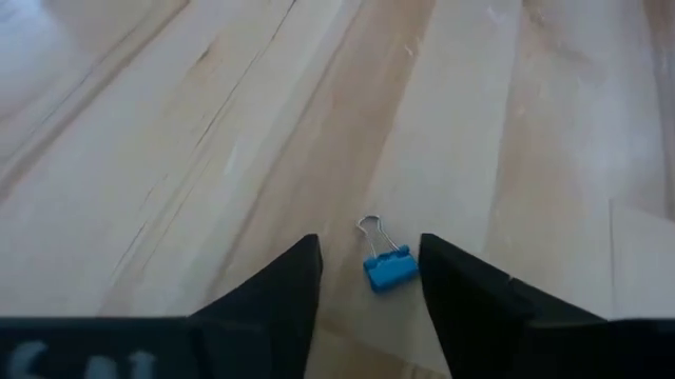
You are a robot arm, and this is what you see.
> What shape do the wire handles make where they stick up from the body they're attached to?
They form a narrow loop that widens into a rounded end.
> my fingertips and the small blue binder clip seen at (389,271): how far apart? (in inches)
0.6
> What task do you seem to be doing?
Picking up or placing a small object
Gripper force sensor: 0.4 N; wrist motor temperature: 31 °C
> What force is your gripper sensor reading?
My gripper force sensor reads 0.4 N.
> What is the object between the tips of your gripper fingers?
A blue binder clip
